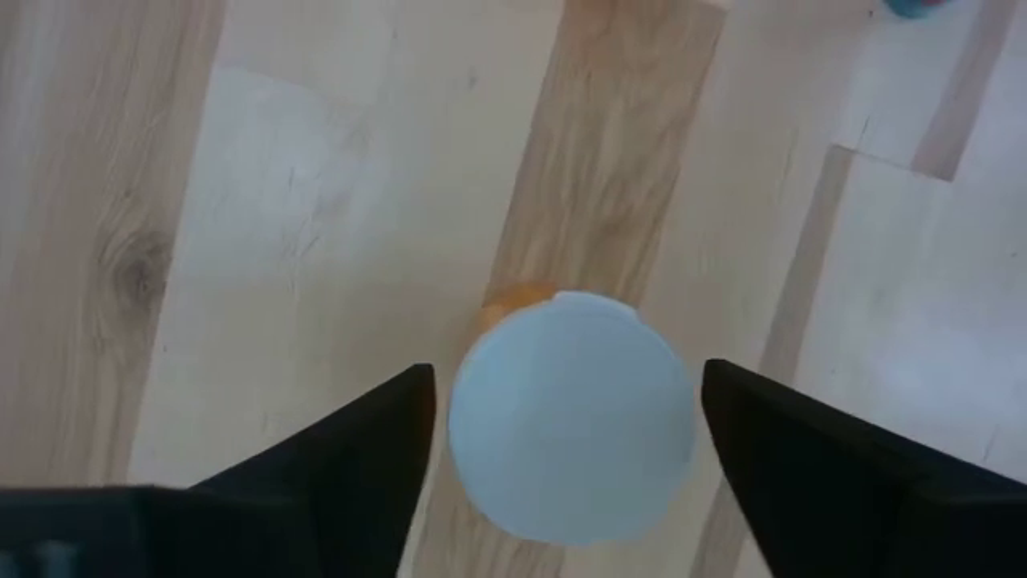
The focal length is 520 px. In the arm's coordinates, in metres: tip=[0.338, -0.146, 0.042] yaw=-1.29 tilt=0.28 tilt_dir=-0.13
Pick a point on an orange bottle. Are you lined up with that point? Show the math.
Orange bottle: pixel (573, 413)
Spot straight below the gripper: (566, 384)
Gap right in the picture ≈ -0.003 m
Gap up in the picture ≈ 0.001 m
Picture right, in the arm's axes = (cos(yaw), sin(yaw)) = (cos(-1.29), sin(-1.29)) = (0.277, -0.961)
Picture up, in the arm's axes = (-sin(yaw), cos(yaw)) = (0.961, 0.277)
Move = gap right × picture right + gap up × picture up = -0.003 × (0.277, -0.961) + 0.001 × (0.961, 0.277) = (0.000, 0.003) m
Goal = tip + move = (0.338, -0.146) + (0.000, 0.003) = (0.338, -0.143) m
Length of the move = √(0.000² + 0.003²) = 0.003 m
Lined up (within 0.02 m)? 0.003 < 0.02, so yes
